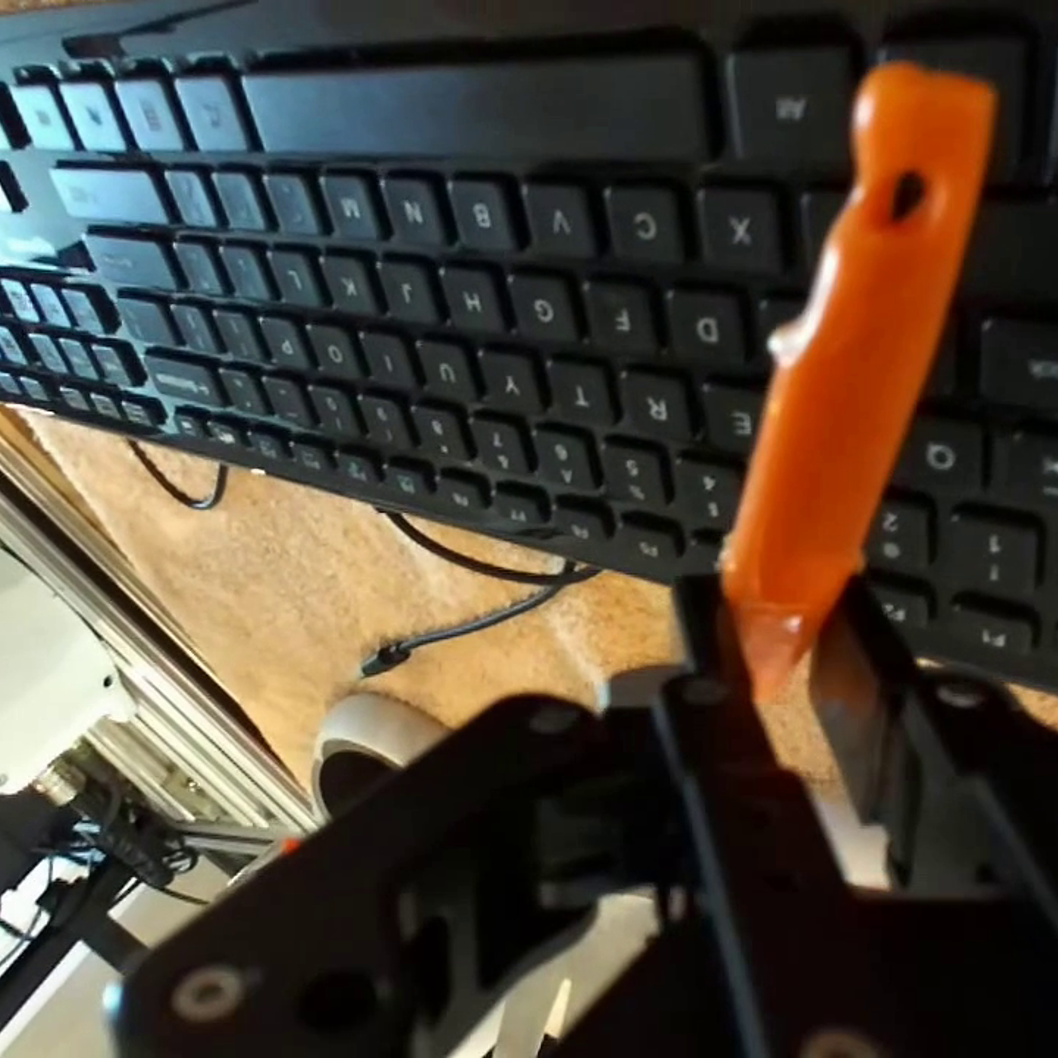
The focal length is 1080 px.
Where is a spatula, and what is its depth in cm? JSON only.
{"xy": [854, 359], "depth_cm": 12.5}
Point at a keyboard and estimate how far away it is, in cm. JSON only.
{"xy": [504, 316], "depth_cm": 22.3}
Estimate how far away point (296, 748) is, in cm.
58.3
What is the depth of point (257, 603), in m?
0.48
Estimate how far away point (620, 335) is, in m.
0.21
